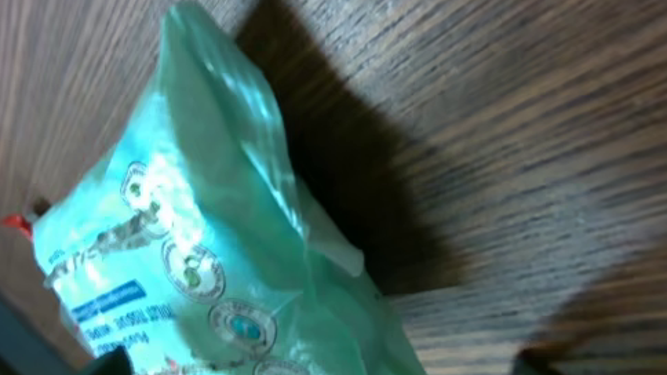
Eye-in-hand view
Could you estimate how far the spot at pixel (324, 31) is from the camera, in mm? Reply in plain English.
Around 76mm.
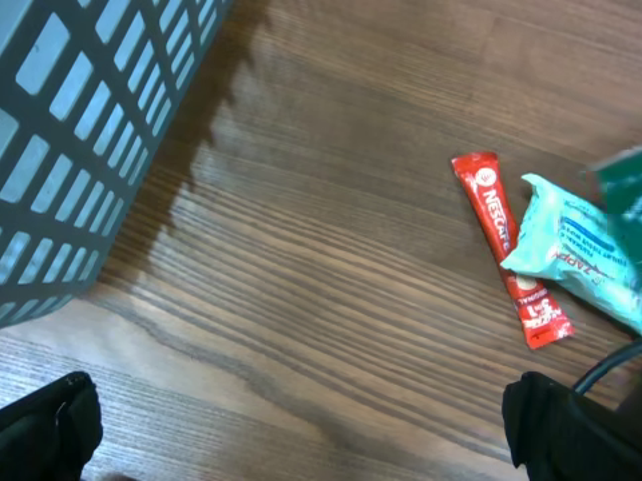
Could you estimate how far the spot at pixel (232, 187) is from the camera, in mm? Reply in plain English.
Around 327mm.
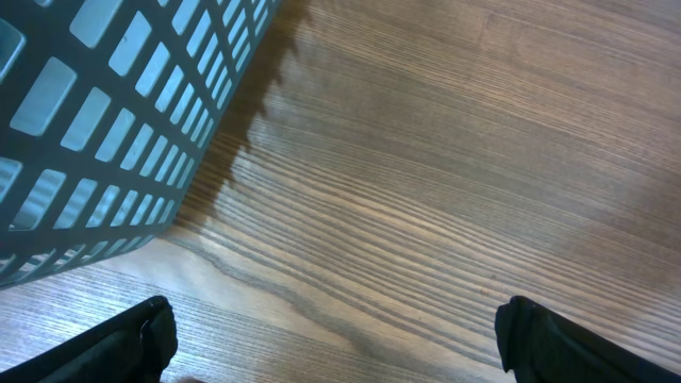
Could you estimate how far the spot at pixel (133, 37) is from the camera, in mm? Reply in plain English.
Around 147mm.
